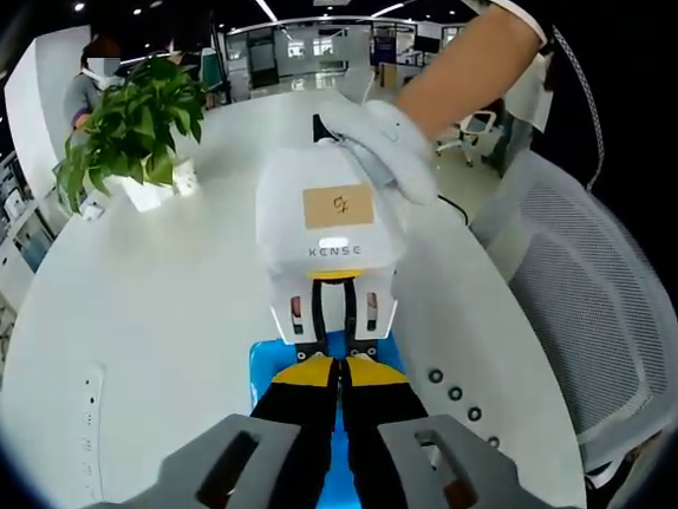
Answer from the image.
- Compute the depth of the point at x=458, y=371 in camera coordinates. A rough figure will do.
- 22 cm.
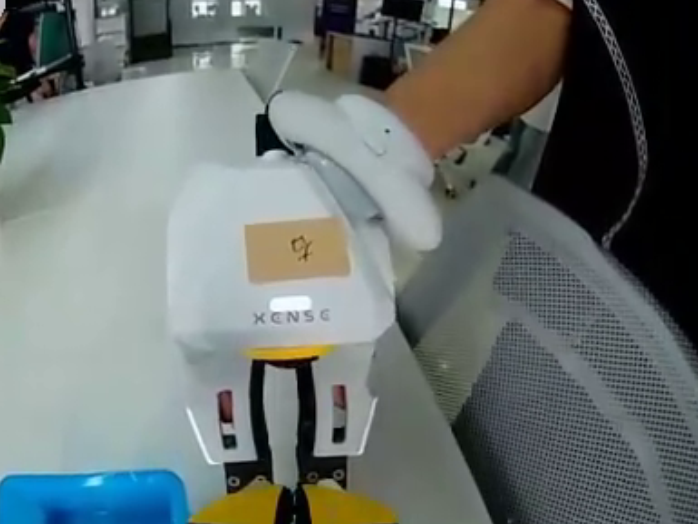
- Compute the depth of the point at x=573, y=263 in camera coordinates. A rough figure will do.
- 26 cm.
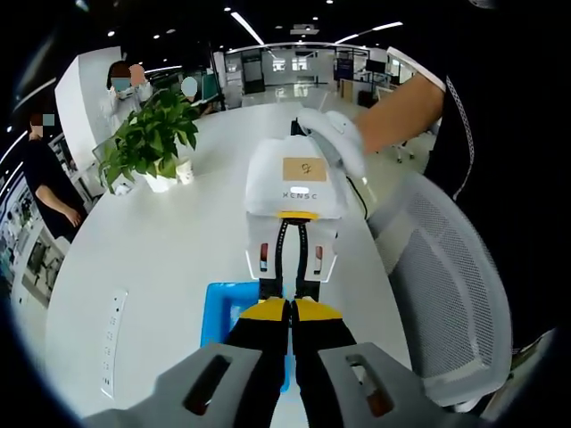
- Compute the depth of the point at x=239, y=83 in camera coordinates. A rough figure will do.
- 438 cm.
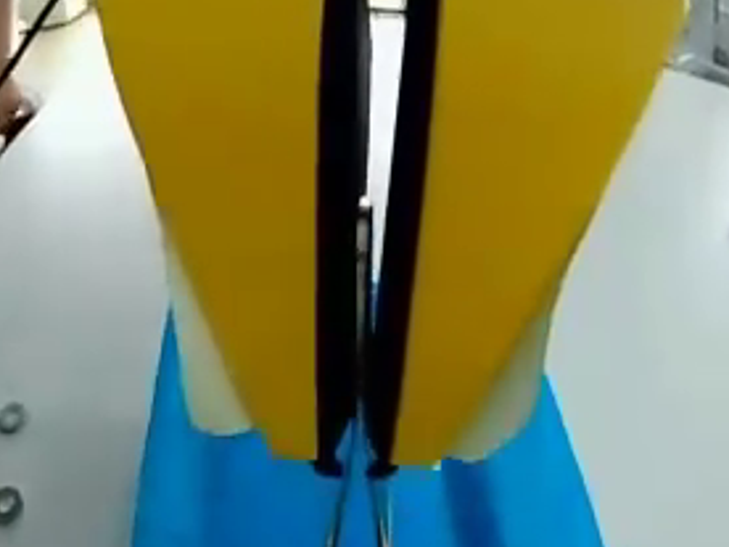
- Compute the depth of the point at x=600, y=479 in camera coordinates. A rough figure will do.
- 20 cm.
